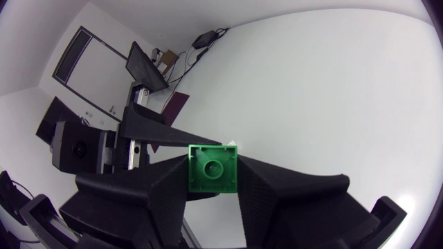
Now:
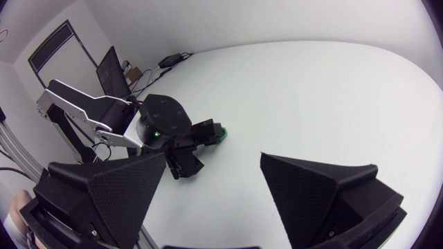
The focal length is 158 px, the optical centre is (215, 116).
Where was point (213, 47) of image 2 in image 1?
[251, 19]
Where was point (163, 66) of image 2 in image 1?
[198, 46]
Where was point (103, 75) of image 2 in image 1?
[134, 70]
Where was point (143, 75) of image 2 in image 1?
[179, 57]
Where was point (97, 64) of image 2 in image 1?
[127, 57]
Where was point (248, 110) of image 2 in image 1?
[323, 119]
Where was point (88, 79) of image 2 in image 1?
[119, 73]
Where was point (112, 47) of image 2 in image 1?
[134, 42]
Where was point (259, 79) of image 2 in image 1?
[327, 68]
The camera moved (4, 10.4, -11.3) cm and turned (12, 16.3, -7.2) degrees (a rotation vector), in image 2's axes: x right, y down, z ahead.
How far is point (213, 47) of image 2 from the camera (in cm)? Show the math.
Same point in image 1: (251, 19)
Lens distortion: too large to triangulate
Estimated depth ~ 97.3 cm
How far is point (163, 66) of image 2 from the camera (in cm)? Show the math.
Same point in image 1: (198, 46)
Lens distortion: too large to triangulate
Estimated depth ~ 124.7 cm
